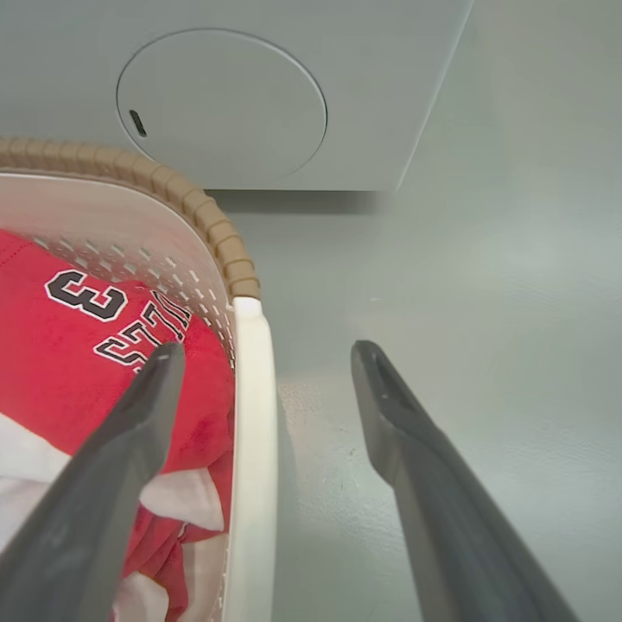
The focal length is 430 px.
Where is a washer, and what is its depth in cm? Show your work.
Location: (290, 94)
Edge pixels: (134, 58), (312, 155)
Apparent size = √((312 - 134)² + (155 - 58)²) = 203 px
Real size ≈ 10.3 cm
Depth = focal length · real size / apparent size = 430 · 10.3 / 203 = 21.8 cm
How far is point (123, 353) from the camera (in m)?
0.158
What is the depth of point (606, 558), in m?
0.220
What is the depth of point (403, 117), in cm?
22.1
